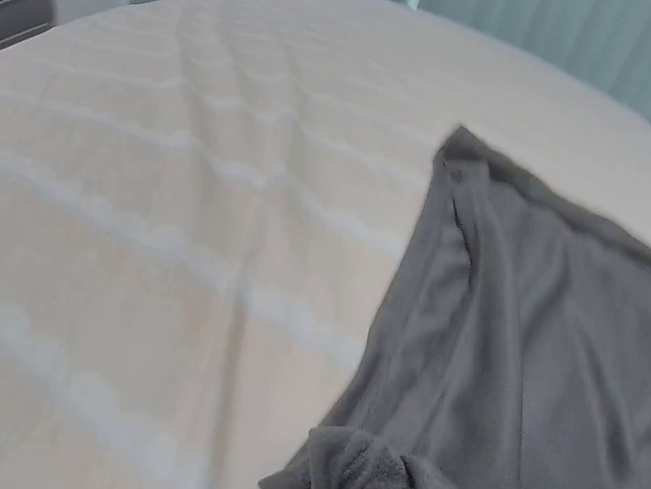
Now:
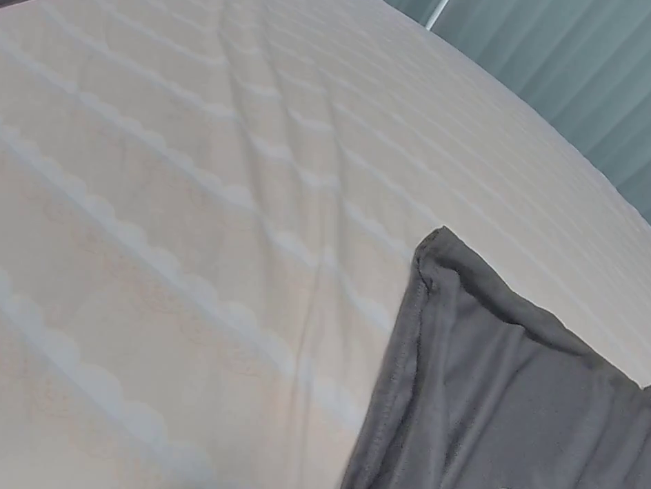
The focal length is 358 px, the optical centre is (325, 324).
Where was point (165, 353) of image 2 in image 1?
[79, 284]
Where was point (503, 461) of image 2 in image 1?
[560, 382]
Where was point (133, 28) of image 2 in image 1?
[95, 47]
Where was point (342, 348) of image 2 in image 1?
[297, 256]
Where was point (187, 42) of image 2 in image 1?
[146, 45]
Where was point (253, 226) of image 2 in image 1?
[194, 160]
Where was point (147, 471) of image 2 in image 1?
[40, 408]
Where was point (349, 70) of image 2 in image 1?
[317, 39]
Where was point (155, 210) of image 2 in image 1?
[93, 166]
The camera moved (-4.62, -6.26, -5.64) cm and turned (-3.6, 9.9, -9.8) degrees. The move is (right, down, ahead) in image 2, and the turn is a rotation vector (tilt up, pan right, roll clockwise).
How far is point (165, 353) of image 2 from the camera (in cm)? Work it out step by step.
Match in image 1: (79, 284)
Lens distortion: too large to triangulate
Estimated depth ≈ 17.8 cm
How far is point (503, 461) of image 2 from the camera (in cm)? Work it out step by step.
Match in image 1: (560, 382)
Lens distortion: too large to triangulate
Estimated depth ≈ 22.8 cm
